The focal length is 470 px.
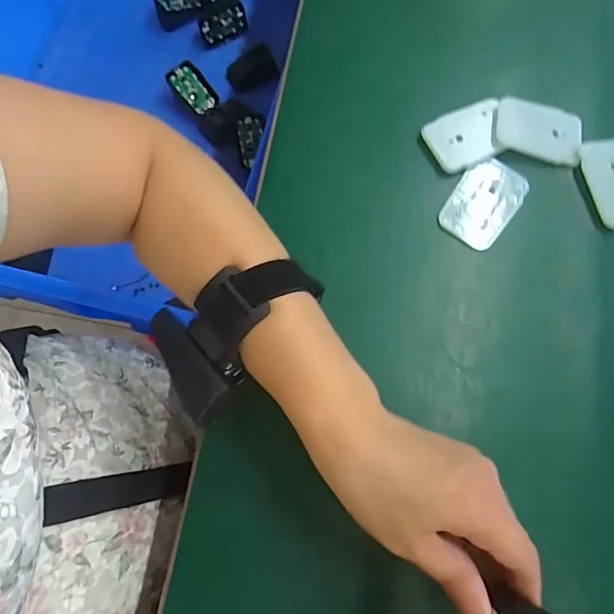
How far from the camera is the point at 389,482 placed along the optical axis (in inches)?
8.41

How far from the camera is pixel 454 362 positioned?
31.7 cm

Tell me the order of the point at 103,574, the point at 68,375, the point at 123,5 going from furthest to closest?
1. the point at 123,5
2. the point at 68,375
3. the point at 103,574

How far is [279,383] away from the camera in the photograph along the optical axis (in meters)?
0.236

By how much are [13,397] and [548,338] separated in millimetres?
309

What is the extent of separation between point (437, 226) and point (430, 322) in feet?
0.230

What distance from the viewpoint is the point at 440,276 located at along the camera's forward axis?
33.3 cm

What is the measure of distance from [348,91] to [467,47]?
14.5 cm

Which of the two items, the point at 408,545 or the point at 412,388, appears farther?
the point at 412,388

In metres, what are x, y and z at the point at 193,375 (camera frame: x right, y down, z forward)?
(-0.065, 0.040, 0.272)

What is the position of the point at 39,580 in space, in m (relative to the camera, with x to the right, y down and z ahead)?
(-0.155, 0.159, 0.273)

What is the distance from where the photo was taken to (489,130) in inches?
13.72

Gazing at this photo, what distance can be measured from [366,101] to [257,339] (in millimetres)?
458

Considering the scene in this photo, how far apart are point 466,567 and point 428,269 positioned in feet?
0.619

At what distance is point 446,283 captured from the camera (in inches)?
13.04

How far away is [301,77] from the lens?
0.569 metres

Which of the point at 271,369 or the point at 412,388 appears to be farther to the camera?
the point at 412,388

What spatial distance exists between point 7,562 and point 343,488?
0.479 feet

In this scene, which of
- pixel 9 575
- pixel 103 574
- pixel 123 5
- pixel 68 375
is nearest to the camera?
pixel 9 575

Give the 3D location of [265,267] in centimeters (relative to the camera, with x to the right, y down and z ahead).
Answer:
(-2.2, -2.1, 24.9)

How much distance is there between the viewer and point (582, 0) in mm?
504

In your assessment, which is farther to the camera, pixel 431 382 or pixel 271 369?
pixel 431 382

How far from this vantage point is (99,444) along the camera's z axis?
0.343 m
